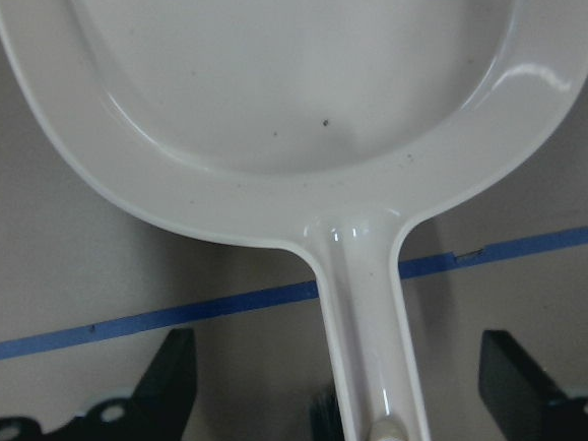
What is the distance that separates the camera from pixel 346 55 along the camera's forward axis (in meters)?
0.216

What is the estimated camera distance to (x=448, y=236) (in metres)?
0.238

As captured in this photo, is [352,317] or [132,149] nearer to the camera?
[352,317]

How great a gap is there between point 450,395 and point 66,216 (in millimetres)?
220

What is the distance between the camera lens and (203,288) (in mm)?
239

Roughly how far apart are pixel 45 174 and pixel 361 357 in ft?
0.551

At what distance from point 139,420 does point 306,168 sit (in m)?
0.148

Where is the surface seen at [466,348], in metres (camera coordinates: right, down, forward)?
(0.092, 0.068, 0.250)

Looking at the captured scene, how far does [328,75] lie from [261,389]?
164 millimetres

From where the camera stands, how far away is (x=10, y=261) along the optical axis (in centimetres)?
23.3

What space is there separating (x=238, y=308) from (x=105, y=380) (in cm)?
8.1

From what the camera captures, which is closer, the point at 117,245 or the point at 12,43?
the point at 12,43

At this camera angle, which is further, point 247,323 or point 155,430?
point 247,323

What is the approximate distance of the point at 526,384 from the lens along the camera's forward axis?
0.107 metres

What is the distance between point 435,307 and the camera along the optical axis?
24.5cm

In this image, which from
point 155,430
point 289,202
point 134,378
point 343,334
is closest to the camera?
point 155,430

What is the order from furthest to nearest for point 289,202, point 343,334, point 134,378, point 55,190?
point 134,378
point 55,190
point 289,202
point 343,334

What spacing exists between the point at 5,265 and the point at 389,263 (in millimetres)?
187

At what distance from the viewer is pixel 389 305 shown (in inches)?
6.98

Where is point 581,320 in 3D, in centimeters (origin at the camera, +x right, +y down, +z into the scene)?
(15.3, 5.3, 24.9)

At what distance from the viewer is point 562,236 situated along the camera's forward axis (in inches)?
9.41

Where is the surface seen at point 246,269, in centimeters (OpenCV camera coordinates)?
(-2.4, 2.5, 23.8)

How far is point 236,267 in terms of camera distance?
9.35 inches
